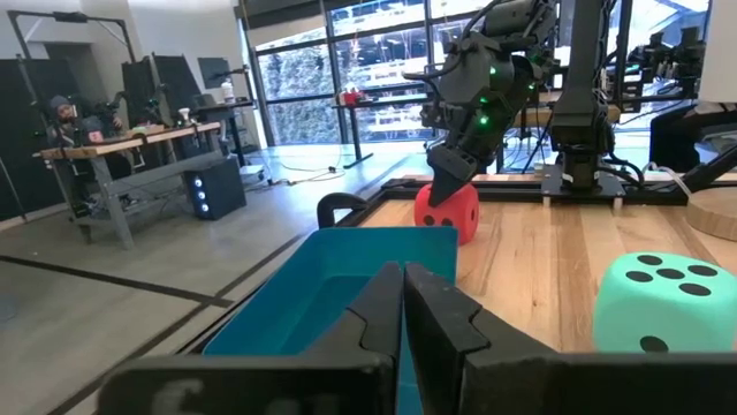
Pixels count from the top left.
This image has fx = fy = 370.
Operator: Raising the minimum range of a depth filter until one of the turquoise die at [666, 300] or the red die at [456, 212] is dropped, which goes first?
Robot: the turquoise die
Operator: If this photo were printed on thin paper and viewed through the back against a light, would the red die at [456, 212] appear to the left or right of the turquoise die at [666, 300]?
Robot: right
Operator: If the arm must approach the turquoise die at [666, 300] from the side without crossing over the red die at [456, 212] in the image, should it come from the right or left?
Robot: right
